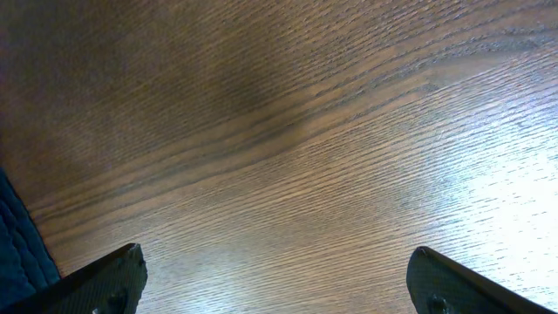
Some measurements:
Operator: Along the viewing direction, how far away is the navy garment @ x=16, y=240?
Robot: 23cm
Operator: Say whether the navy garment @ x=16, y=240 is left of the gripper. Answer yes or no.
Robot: Yes
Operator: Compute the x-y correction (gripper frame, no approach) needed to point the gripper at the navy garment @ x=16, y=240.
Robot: 21cm left, 9cm down
